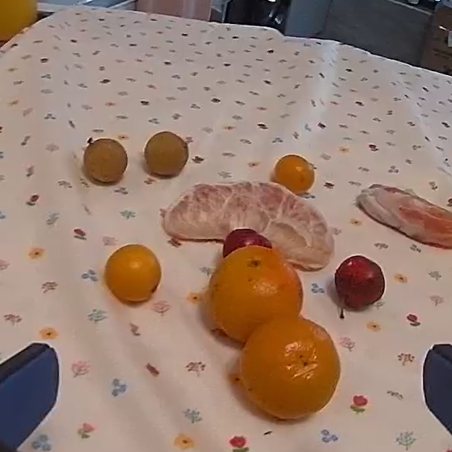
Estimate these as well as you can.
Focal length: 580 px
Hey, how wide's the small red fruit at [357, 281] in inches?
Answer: 0.9 inches
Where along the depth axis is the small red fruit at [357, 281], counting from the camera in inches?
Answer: 10.7 inches
